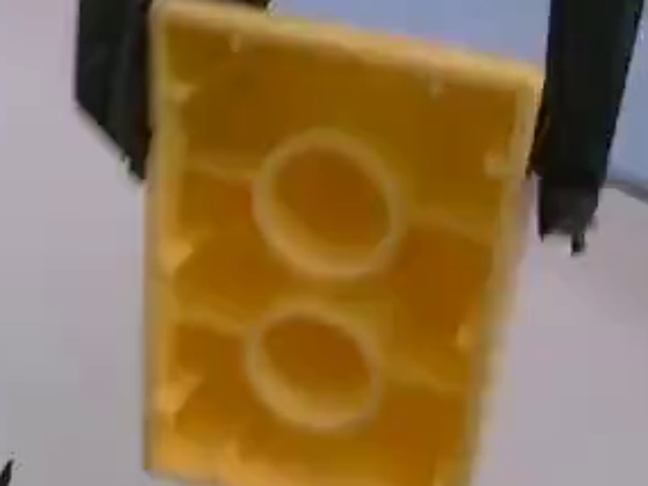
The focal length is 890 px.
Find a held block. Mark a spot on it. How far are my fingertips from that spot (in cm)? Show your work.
Where the fingertips would meet: pixel (431, 437), depth ~ 9.5 cm
Held block: pixel (326, 269), depth ~ 7.9 cm
Ahead = object depth - fingertip depth = 7.9 - 9.5 = -1.6 cm
Right of the fingertips ~ -0.9 cm
Down from the fingertips ~ -2.1 cm
Distance = sqrt(ahead**2 + right**2 + down**2) = sqrt((-1.6)**2 + (-0.9)**2 + (-2.1)**2) = 2.8 cm
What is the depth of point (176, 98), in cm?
7.6
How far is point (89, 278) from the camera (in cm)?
37.3
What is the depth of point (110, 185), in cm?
42.3
